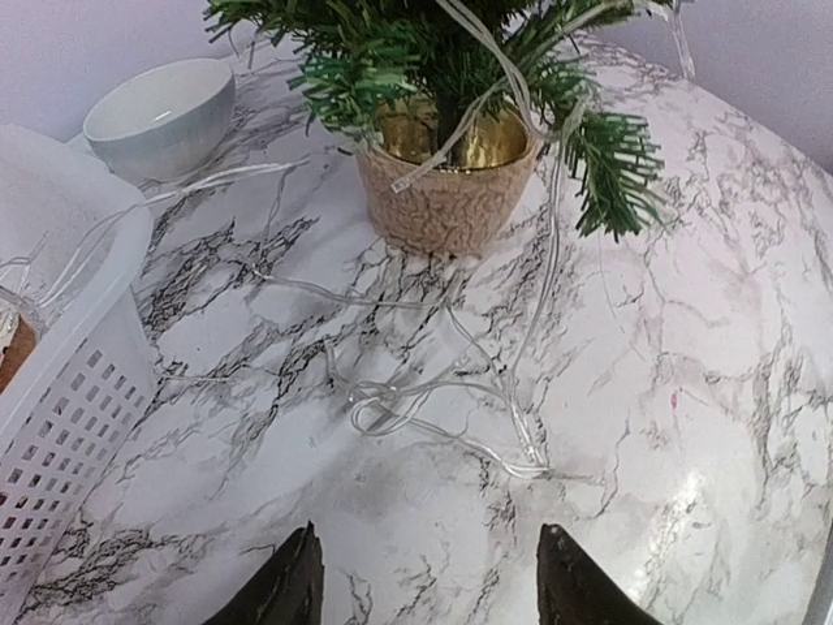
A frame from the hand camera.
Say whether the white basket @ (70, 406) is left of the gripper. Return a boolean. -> True
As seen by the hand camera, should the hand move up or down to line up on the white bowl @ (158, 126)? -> Up
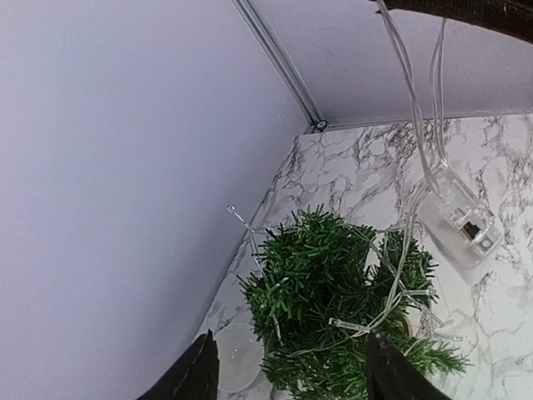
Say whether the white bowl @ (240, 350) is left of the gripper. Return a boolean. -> True
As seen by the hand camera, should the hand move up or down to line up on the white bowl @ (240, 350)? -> Down
